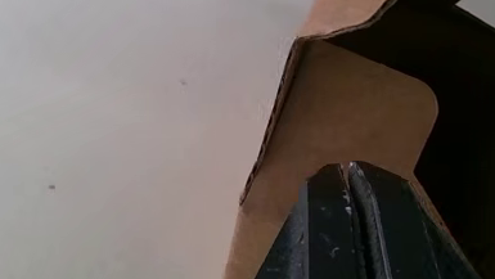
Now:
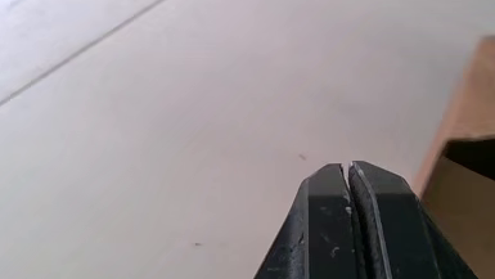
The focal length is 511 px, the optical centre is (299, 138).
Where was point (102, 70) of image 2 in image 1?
out of view
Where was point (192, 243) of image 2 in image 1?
[45, 186]
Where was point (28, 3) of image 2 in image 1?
out of view
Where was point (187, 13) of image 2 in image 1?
out of view
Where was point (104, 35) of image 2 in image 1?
out of view
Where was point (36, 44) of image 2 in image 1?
out of view
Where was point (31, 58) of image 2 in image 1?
out of view
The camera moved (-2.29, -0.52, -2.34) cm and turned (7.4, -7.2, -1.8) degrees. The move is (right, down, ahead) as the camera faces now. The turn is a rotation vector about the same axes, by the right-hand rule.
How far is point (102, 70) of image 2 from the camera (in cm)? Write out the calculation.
Match in image 1: out of view, so can't triangulate
Depth: about 25.9 cm
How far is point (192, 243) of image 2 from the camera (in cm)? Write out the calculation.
Match in image 1: (45, 186)
Lens distortion: small
Corrected for the turn = (45, 186) rotated by (-7.4, 7.2, 1.8) degrees = (115, 243)
Parallax in x = 115 - 192 = -77 px
Pixels from centre = 115 - 299 = -184 px
Depth = (focal length * move right - pixels from centre * move ahead) / parallax = (511 * (-2.29) - (-184) * (-2.34)) / (-77) = (-1170.19 - 430.56) / (-77) = -1600.75 / (-77) = 20.8 cm
